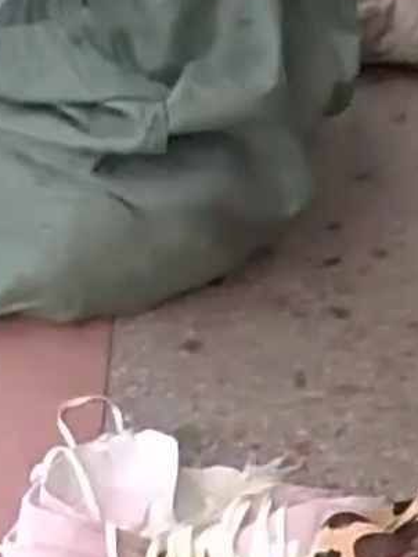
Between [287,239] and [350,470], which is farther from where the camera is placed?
[287,239]

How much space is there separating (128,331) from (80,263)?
11.0cm

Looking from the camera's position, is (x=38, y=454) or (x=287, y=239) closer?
(x=38, y=454)

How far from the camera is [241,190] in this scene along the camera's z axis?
1.161 metres

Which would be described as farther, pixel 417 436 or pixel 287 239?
pixel 287 239

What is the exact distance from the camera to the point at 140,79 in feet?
3.785

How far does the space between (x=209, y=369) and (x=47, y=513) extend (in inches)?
16.80

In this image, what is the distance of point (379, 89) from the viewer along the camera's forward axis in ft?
6.087

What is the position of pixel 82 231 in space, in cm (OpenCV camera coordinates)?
(-16.2, -5.9, 125.3)

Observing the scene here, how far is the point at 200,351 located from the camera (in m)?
1.296

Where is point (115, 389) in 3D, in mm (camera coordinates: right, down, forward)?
(-119, 141, 1223)

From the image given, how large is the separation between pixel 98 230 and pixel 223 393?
0.261 metres

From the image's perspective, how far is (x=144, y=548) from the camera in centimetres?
88.3

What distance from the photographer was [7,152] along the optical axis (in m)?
1.201

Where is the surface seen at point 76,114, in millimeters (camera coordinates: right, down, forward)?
(-155, -191, 1163)

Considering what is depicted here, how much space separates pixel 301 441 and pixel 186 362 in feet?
0.630

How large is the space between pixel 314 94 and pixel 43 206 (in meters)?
0.371

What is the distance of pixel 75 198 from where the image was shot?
47.21 inches

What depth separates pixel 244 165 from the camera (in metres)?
1.173

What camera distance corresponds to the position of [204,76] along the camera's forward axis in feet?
3.861

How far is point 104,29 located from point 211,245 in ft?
0.937
